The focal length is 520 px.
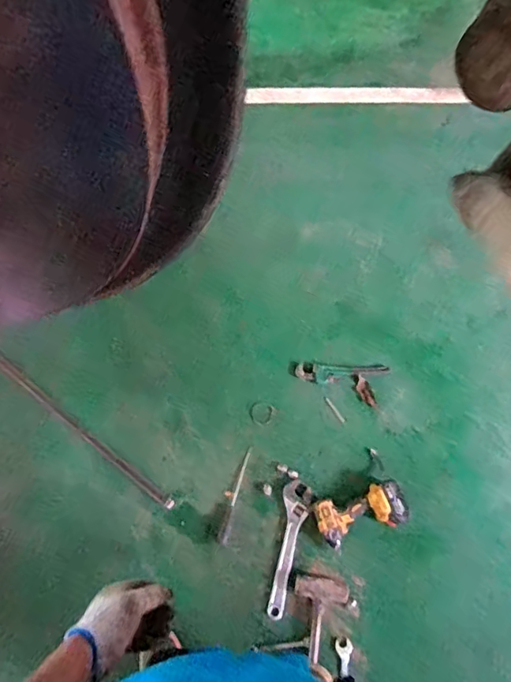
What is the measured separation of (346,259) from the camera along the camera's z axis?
186.0 cm

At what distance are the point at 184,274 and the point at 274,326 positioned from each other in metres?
0.361

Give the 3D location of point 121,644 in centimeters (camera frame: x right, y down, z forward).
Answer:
(-15.0, 33.8, 58.0)

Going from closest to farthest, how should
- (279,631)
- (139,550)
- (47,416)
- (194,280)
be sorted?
(279,631)
(139,550)
(47,416)
(194,280)

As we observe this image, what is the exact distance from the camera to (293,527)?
4.731 ft

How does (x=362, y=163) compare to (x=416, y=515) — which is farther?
(x=362, y=163)

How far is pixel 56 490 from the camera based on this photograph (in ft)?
5.027

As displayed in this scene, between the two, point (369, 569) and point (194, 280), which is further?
point (194, 280)

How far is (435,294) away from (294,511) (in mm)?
836

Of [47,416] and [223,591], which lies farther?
[47,416]

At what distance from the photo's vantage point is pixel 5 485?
1.528 meters

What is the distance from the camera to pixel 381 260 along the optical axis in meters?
1.812

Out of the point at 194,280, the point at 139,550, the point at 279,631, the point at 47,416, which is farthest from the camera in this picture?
the point at 194,280

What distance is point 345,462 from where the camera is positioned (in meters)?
1.525

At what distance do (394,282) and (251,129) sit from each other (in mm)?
753

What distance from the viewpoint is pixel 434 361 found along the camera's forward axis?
1680mm

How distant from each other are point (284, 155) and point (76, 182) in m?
0.750

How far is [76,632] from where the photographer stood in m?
0.570

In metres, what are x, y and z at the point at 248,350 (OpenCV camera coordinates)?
(-0.023, 0.031, 1.760)

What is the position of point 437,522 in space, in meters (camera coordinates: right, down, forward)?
(0.506, 0.504, 1.449)

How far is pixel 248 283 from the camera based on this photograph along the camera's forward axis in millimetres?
1923

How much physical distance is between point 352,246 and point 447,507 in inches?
36.26

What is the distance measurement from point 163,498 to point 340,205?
117.1cm
